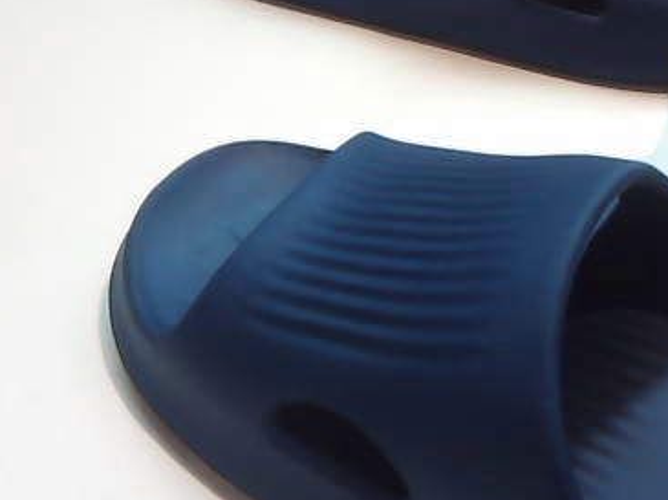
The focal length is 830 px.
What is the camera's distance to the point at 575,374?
0.711 ft

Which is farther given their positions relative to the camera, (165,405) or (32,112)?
(32,112)

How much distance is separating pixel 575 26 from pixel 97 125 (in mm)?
202

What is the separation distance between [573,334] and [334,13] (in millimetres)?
229

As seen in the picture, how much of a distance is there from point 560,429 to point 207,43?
0.891 ft

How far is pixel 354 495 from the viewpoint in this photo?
18.3 centimetres

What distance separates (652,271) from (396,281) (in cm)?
8.2

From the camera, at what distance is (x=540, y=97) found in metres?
0.356

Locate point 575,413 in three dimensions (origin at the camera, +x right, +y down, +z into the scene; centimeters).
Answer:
(6.2, 4.2, 20.8)

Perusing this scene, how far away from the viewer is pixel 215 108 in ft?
1.102

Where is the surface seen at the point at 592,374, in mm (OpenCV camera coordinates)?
(69, 33, 216)

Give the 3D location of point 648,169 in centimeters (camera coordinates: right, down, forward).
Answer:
(7.5, -1.9, 19.1)

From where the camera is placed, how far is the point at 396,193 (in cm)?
20.9

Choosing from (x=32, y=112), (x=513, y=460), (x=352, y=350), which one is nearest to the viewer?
(x=513, y=460)

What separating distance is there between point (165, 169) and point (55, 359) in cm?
8.9

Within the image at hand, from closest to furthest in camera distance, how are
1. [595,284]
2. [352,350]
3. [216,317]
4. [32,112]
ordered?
[352,350], [216,317], [595,284], [32,112]

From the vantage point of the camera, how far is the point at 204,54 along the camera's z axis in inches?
14.37

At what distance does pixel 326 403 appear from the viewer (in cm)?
18.0

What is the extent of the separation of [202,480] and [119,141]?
0.485 ft

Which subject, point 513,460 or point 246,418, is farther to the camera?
point 246,418

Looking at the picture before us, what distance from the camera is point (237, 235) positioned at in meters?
0.255

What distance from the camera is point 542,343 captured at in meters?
0.155
